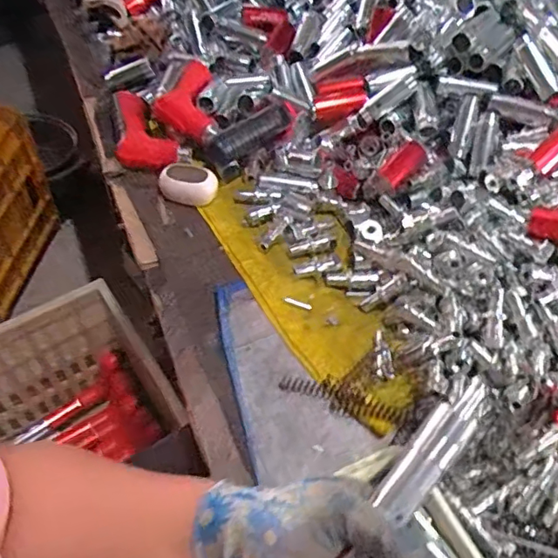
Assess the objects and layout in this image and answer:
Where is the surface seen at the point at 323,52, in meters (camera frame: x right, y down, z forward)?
(0.058, -0.297, 0.720)

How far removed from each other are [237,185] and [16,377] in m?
0.561

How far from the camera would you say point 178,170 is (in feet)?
1.992

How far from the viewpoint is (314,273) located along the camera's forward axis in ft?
1.835

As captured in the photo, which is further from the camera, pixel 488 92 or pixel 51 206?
pixel 51 206

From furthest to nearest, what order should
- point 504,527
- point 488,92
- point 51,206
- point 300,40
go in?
1. point 51,206
2. point 300,40
3. point 488,92
4. point 504,527

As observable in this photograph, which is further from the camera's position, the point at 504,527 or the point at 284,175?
the point at 284,175

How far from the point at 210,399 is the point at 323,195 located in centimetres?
26.2

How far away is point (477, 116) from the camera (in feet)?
2.001

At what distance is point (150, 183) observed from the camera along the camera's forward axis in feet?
2.034

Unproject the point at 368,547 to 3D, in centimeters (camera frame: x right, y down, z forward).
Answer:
(4.9, 14.7, 30.0)

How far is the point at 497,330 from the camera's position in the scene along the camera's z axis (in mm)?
481

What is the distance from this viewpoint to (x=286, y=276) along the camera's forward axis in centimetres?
55.8

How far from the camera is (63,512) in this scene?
0.364 metres

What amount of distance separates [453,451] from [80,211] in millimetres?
1152

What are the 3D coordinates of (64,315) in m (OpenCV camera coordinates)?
(-0.335, 0.057, 0.859)

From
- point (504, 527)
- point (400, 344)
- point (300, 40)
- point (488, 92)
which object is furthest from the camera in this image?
point (300, 40)

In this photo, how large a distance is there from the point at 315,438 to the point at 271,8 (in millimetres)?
597

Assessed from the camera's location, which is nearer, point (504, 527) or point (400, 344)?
point (504, 527)

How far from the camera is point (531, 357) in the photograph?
1.572 feet

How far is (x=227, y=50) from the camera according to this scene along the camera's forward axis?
0.719 metres

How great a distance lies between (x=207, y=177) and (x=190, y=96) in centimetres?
10.5

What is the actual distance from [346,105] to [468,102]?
0.450 ft
